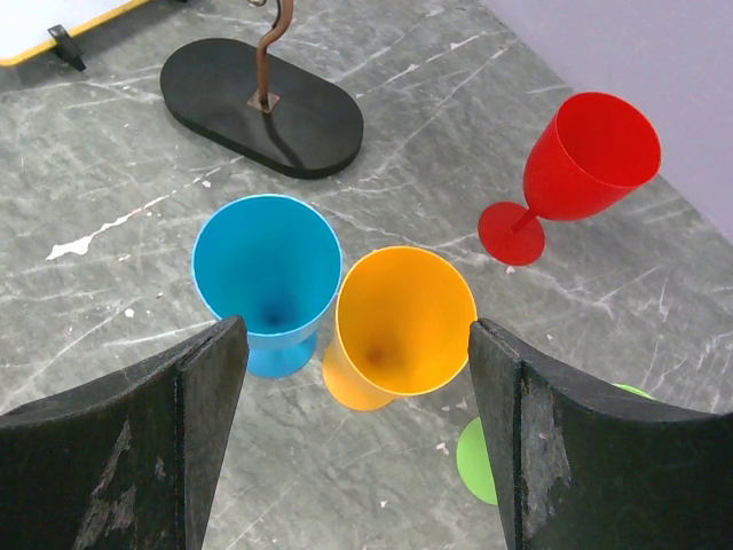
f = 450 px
Operator: Is nudging the blue cup at (266, 264) to the right in the camera frame the way to close the gap between it and the gripper?
Robot: yes
Operator: If you stood opposite the camera facing the lens, which side is the red goblet at (597, 151) on, right or left?
Robot: left
Operator: Is the list [the blue cup at (266, 264), the red goblet at (597, 151)] already sorted by image x from smallest to largest, with x growing rightward?
Robot: yes
